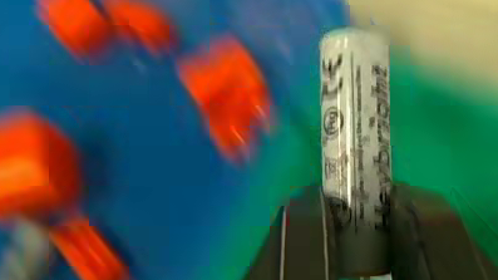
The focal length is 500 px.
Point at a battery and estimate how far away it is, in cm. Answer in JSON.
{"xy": [353, 133], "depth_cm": 9.4}
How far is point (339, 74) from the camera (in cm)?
9.8
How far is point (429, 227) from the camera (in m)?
0.07
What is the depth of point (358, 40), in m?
0.10
